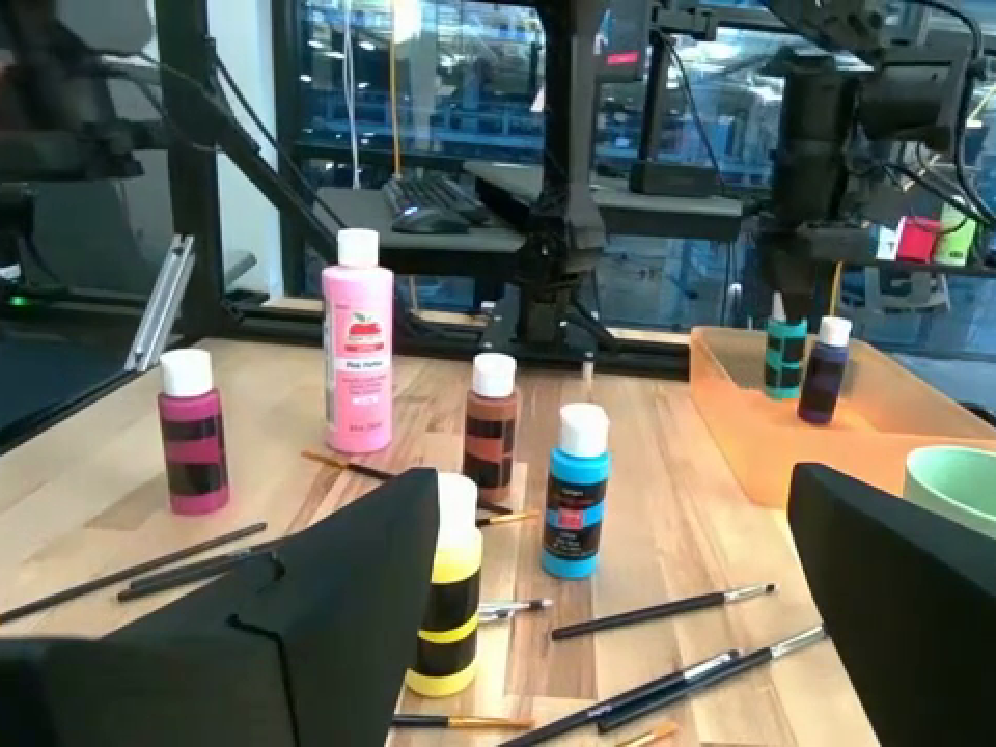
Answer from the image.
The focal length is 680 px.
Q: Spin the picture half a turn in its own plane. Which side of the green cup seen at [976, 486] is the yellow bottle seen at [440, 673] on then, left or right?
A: right
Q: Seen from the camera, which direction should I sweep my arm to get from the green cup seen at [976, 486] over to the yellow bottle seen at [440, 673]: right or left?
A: left
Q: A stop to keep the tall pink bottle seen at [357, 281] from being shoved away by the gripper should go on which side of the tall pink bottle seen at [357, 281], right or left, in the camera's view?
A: left
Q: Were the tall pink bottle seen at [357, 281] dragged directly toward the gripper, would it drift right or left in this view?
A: right
